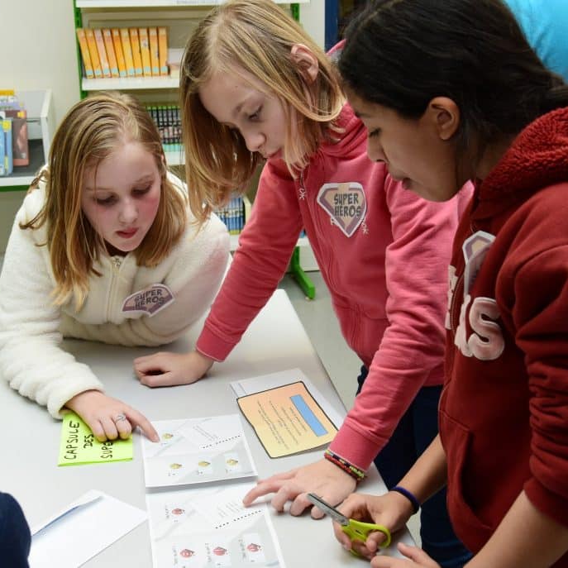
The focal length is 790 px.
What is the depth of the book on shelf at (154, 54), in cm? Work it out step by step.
Opposite edges: (152, 27), (156, 75)
Real span parallel to the image plane ≈ 19.8 cm
Span in the image = √((156 − 152)² + (75 − 27)²) = 48 px
Distance = focal length × real span ÷ span in the image = 790 × 19.8 ÷ 48 = 325.9 cm
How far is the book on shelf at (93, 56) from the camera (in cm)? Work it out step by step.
Opposite edges: (88, 28), (99, 77)
Real span parallel to the image plane ≈ 20.0 cm
Span in the image = √((99 − 88)² + (77 − 28)²) = 50 px
Distance = focal length × real span ÷ span in the image = 790 × 20.0 ÷ 50 = 316.0 cm
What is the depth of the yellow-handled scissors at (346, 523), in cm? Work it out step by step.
Opposite edges: (307, 499), (391, 537)
Real span parallel to the image plane ≈ 11.7 cm
Span in the image = √((391 − 307)² + (537 − 499)²) = 92 px
Distance = focal length × real span ÷ span in the image = 790 × 11.7 ÷ 92 = 100.5 cm
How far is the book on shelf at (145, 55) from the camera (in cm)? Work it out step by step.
Opposite edges: (143, 27), (147, 76)
Real span parallel to the image plane ≈ 19.6 cm
Span in the image = √((147 − 143)² + (76 − 27)²) = 49 px
Distance = focal length × real span ÷ span in the image = 790 × 19.6 ÷ 49 = 316.0 cm
